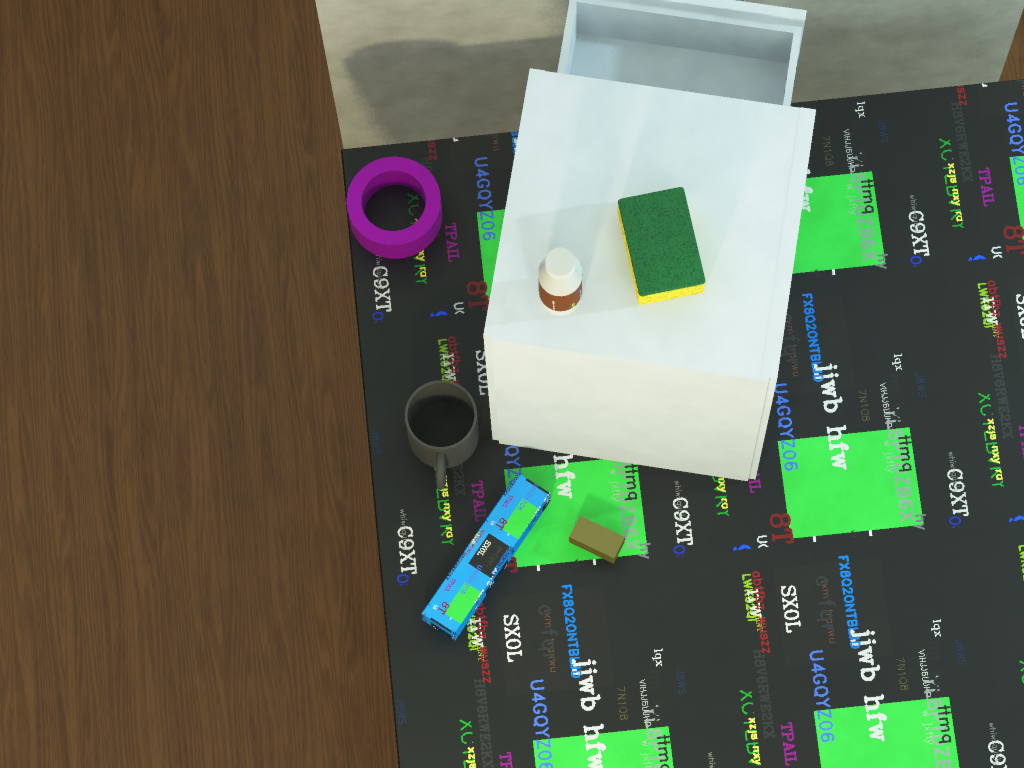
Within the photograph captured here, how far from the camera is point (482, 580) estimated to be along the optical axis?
354.2 centimetres

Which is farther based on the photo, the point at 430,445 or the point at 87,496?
the point at 87,496

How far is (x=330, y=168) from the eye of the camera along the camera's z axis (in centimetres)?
461.2

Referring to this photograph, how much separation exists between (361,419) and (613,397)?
116.9cm

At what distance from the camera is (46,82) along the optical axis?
4660 millimetres

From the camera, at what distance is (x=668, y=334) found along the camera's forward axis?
10.651 ft

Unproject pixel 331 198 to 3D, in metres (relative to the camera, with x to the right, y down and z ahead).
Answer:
(-0.266, -0.274, 4.598)

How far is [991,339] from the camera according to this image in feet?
11.98

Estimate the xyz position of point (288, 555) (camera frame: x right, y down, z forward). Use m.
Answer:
(-0.318, 0.244, 4.441)

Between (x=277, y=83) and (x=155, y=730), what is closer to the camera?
(x=155, y=730)

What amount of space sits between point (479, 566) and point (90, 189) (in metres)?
1.31

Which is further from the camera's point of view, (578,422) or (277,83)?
(277,83)

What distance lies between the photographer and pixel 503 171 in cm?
372.5

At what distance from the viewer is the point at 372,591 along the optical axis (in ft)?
14.51

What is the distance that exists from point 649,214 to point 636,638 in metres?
0.56

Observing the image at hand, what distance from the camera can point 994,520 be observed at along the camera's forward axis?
11.775 feet

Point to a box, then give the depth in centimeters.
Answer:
(486, 556), 355.0 centimeters

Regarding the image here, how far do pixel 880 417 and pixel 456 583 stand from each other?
53.3cm
